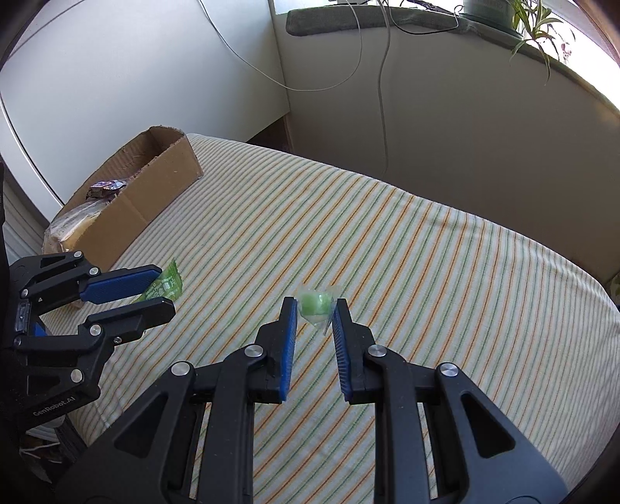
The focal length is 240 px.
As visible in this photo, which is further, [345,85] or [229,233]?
[345,85]

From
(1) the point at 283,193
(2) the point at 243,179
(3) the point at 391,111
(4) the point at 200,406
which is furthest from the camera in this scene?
(3) the point at 391,111

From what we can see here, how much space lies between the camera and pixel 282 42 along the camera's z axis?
1.494 feet

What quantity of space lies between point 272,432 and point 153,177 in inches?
10.62

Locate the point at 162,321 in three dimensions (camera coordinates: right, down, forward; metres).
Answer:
(-0.085, 0.044, 0.112)

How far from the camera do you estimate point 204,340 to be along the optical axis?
159mm

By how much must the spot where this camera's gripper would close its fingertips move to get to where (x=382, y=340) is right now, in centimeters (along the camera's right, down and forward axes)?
(4.6, 2.8, 1.6)

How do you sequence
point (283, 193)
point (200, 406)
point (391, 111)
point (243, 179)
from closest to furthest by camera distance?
point (200, 406), point (283, 193), point (243, 179), point (391, 111)

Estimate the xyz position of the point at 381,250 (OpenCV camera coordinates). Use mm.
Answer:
(56, 5, 184)

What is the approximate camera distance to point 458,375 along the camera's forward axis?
6.0 cm

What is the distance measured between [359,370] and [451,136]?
525 millimetres

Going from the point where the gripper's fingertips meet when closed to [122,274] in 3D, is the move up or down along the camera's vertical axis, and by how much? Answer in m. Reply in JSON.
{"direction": "up", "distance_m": 0.018}

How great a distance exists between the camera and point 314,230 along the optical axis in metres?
0.20

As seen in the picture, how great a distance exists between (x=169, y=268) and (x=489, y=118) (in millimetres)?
553

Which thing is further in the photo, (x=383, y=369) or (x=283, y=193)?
(x=283, y=193)

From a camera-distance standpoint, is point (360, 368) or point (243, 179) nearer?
point (360, 368)

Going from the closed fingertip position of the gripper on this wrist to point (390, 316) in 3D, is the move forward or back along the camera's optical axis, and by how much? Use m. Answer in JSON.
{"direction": "forward", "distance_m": 0.024}

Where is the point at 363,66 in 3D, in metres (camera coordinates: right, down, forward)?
(0.115, -0.394, 0.411)

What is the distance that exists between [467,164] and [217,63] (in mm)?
602

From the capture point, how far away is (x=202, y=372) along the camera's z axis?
0.07 meters

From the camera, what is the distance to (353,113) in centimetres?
52.6

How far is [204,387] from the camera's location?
0.208 ft

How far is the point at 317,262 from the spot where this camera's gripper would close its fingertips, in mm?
62

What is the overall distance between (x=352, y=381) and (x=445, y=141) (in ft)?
1.75

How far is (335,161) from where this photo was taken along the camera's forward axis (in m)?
0.69

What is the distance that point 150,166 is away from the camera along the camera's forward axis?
20.8 cm

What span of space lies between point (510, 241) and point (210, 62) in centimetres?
59.5
